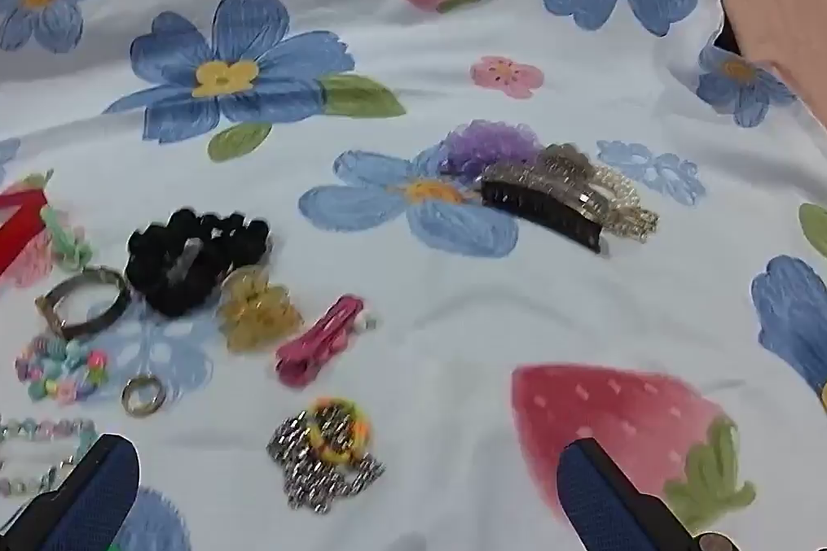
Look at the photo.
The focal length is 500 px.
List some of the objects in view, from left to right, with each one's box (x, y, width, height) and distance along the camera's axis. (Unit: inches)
1. beaded bracelet: [15, 335, 93, 69]; 9.6 in
2. black scrunchie: [125, 208, 144, 109]; 11.0 in
3. yellow hair claw clip: [217, 266, 85, 86]; 9.6 in
4. silver metal chain: [267, 413, 118, 101]; 7.3 in
5. pink hair clip: [276, 295, 89, 92]; 8.9 in
6. yellow beaded ring: [306, 397, 64, 68]; 7.9 in
7. purple scrunchie: [440, 120, 102, 61]; 13.6 in

